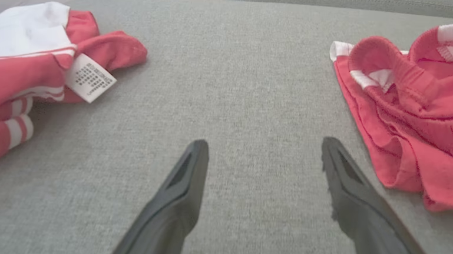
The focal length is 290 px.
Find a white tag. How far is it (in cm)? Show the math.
Pixel: (89, 79)
Edge pixels: (76, 94), (99, 65)
Apparent span = √((99 − 76)² + (94 − 65)²) = 37 px
Real span ≈ 2.6 cm
Distance from the camera = focal length × real span ÷ apparent span = 290 × 2.6 ÷ 37 = 20.4 cm
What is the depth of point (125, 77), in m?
0.229
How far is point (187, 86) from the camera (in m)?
0.224
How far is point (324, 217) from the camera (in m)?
0.157
